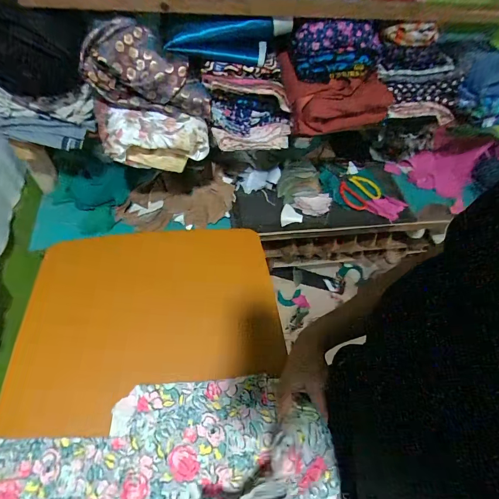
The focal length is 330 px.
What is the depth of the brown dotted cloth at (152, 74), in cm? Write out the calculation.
Edges: (96, 26), (208, 119)
Real size ≈ 26.9 cm
Apparent size = √((208 − 96)² + (119 − 26)²) = 146 px
Distance from the camera = focal length × real size / apparent size = 330 × 26.9 / 146 = 60.8 cm
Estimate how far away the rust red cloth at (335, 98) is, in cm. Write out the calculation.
Edges: (285, 93), (392, 94)
Real size ≈ 22.5 cm
Apparent size = √((392 − 285)² + (94 − 93)²) = 107 px
Distance from the camera = focal length × real size / apparent size = 330 × 22.5 / 107 = 69.4 cm
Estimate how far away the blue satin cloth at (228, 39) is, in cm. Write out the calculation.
Edges: (168, 31), (291, 31)
Real size ≈ 23.2 cm
Apparent size = 291 − 168 = 123 px
Distance from the camera = focal length × real size / apparent size = 330 × 23.2 / 123 = 62.2 cm
